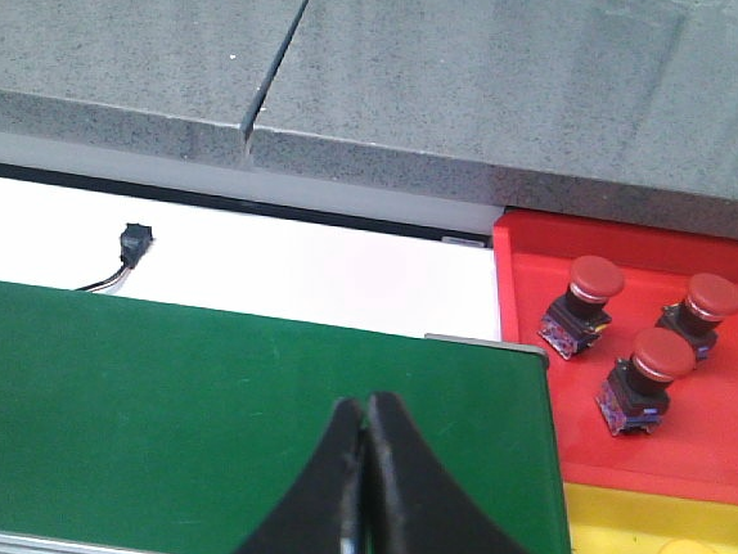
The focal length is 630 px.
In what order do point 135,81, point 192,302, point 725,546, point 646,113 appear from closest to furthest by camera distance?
point 725,546
point 192,302
point 135,81
point 646,113

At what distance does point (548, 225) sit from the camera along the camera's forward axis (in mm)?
540

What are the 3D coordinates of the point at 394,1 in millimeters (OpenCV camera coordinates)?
(28, -305, 704)

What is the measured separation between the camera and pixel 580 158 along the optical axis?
0.515m

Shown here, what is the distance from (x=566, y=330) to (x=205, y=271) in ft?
0.935

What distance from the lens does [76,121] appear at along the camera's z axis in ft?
1.667

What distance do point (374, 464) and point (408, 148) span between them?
0.431m

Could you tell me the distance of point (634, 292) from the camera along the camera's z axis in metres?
0.545

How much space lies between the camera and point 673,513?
382 millimetres

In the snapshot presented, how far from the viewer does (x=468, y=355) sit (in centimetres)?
38.9

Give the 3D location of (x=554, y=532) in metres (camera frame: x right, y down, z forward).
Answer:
(0.092, 0.127, 0.319)

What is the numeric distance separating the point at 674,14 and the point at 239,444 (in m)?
0.735

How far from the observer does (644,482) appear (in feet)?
1.252

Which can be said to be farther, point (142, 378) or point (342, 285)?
point (342, 285)

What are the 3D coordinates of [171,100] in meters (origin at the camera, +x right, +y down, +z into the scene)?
(-0.159, -0.142, 0.509)

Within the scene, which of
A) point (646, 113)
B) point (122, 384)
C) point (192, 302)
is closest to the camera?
point (122, 384)

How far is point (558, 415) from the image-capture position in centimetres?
44.6

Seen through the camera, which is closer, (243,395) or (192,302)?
(243,395)

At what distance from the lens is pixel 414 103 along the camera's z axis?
1.804ft

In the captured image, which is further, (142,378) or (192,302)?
(192,302)

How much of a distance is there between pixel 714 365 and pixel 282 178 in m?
0.376

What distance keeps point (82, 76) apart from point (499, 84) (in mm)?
364

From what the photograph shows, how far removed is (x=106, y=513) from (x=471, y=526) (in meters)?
0.276
